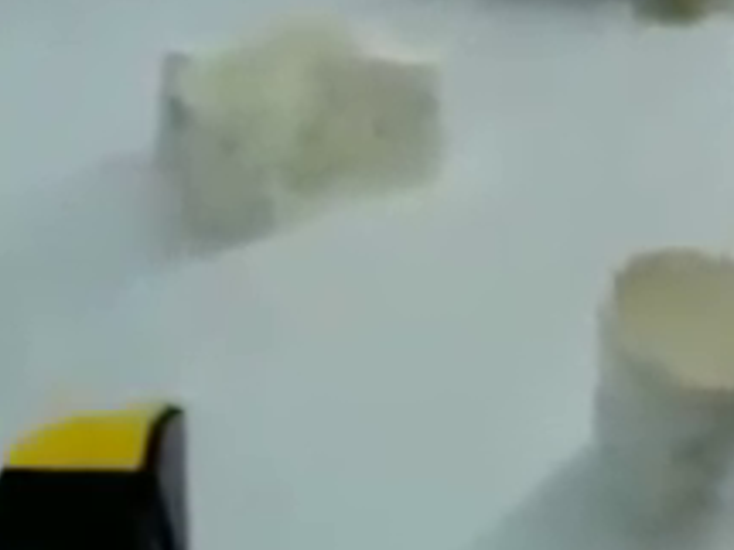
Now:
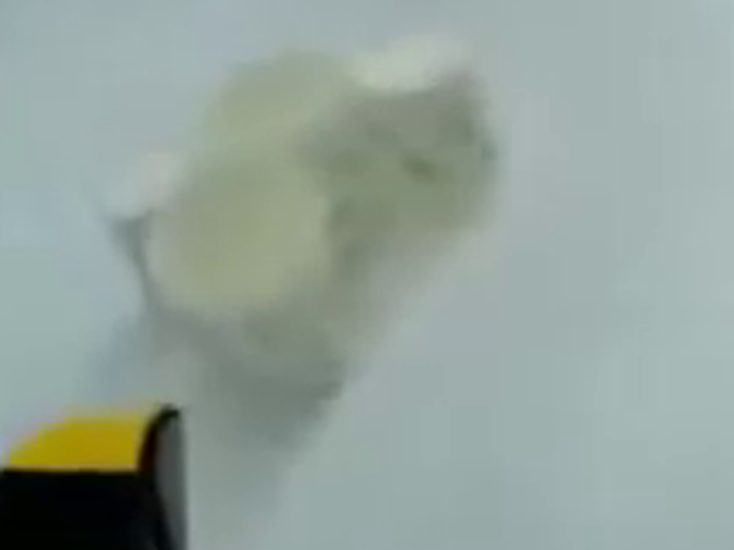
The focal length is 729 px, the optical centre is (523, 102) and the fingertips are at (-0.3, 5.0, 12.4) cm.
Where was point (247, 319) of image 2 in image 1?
[222, 132]
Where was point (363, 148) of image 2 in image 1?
[349, 93]
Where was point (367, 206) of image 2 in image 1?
[333, 142]
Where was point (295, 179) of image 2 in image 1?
[295, 77]
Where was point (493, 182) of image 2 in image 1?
[436, 169]
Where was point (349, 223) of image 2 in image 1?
[316, 145]
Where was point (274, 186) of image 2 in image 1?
[281, 73]
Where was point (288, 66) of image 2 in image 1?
[326, 34]
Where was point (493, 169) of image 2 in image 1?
[438, 160]
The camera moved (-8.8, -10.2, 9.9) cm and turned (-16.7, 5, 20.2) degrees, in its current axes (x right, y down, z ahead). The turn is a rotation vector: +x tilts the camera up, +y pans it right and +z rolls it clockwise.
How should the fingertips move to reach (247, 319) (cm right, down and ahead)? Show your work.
Same point in image 1: (222, 132)
Lens distortion: large, but it mostly cancels out here
Without the rotation = (222, 132) rotated by (16.7, -5, -20.2) degrees = (135, 38)
Parallax in y = 38 − 319 = -281 px
Pixels from centre = 38 − 102 = -64 px
Depth = (focal length × move down − pixels from centre × move ahead) ÷ parallax = (729 × (-10.2) − (-64) × 9.9) ÷ (-281) = (-7435.8 − (-633.6)) ÷ (-281) = -6802.2 ÷ (-281) = 24.2 cm
Right of the camera ≈ -10.0 cm
Down from the camera ≈ 7.8 cm
From the fingertips = (right, down, depth) − fingertips = (-10.0, 7.8, 24.2) − (-0.3, 5.0, 12.4) = (-9.7, 2.8, 11.8) cm
Would closing now pinch that exact spot? no
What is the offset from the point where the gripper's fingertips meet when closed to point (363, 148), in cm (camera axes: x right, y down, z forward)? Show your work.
Same point in image 1: (349, 93)
Lens distortion: small
Without the rotation = (349, 93) rotated by (16.7, -5, -20.2) degrees = (243, -47)
Parallax in y = -47 − 148 = -195 px
Pixels from centre = -47 − 102 = -149 px
Depth = (focal length × move down − pixels from centre × move ahead) ÷ parallax = (729 × (-10.2) − (-149) × 9.9) ÷ (-195) = (-7435.8 − (-1475.1)) ÷ (-195) = -5960.7 ÷ (-195) = 30.6 cm
Right of the camera = (x − centre x) × depth ÷ focal length = (363 − 523) × 30.6 ÷ 729 = -6.7 cm
Down from the camera = (y − centre y) × depth ÷ focal length = (148 − 102) × 30.6 ÷ 729 = 1.9 cm
From the fingertips = (right, down, depth) − fingertips = (-6.7, 1.9, 30.6) − (-0.3, 5.0, 12.4) = (-6.4, -3.1, 18.2) cm
Would closing now pinch that exact spot? no
